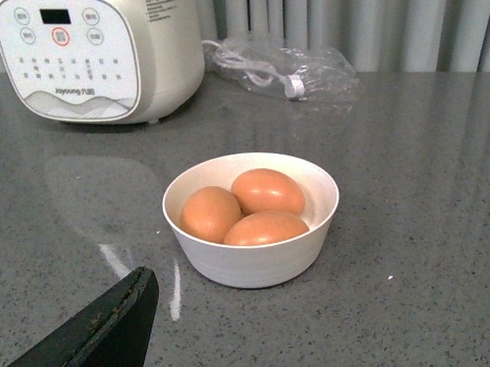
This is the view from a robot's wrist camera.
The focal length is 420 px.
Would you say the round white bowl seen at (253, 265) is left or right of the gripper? Easy: left.
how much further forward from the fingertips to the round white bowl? Approximately 11.6 centimetres.
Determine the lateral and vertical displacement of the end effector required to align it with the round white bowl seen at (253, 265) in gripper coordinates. The gripper should go 2.7 centimetres to the left and 9.6 centimetres down.
